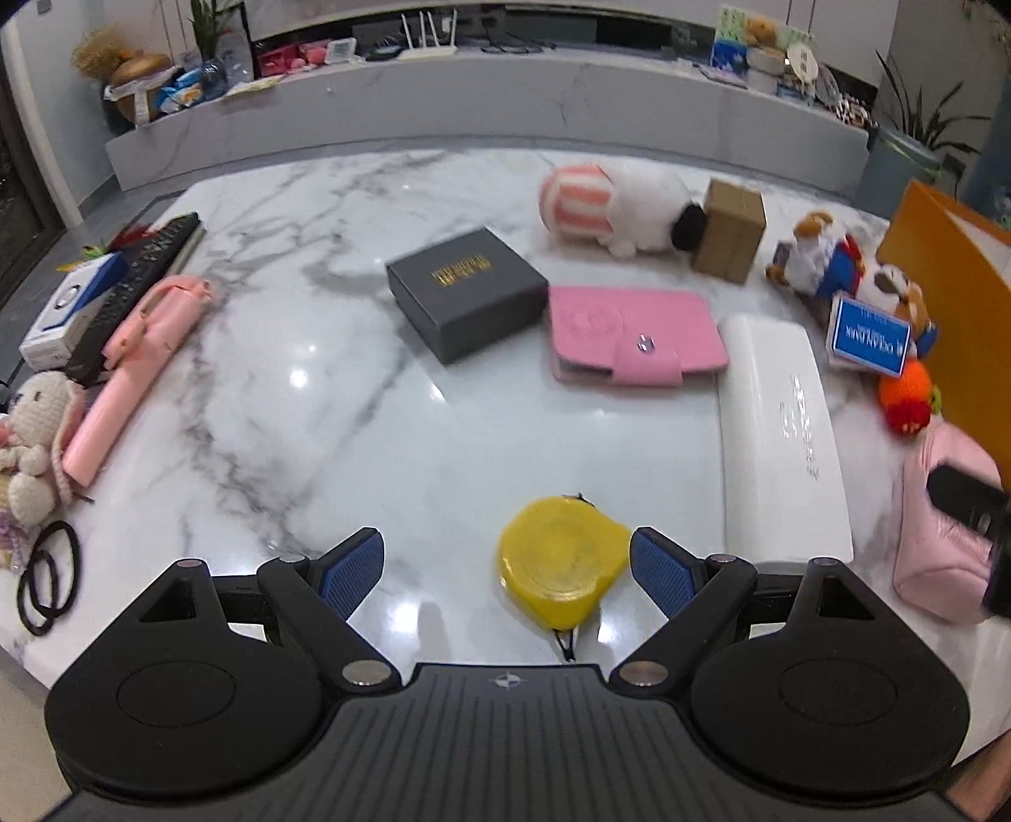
Relative to the camera, the pink wallet at (612, 335) sits at a depth of 25.0 centimeters.
The real-world width of the yellow round tape measure at (563, 552) is close to 4.8 centimeters.
The distance from the yellow round tape measure at (563, 552) to the brown carton at (735, 229) is 25.0 centimeters.
